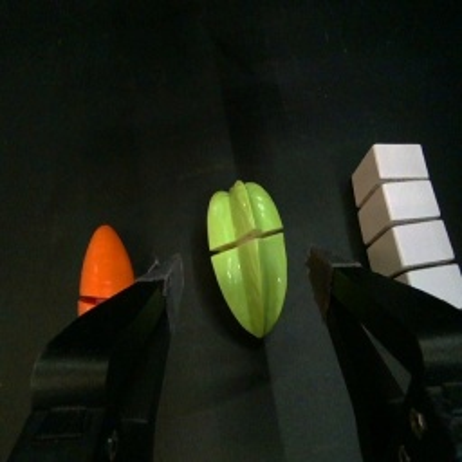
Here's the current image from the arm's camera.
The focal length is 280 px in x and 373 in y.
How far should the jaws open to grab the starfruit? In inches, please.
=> 1.8
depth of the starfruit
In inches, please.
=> 6.6
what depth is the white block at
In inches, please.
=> 7.1
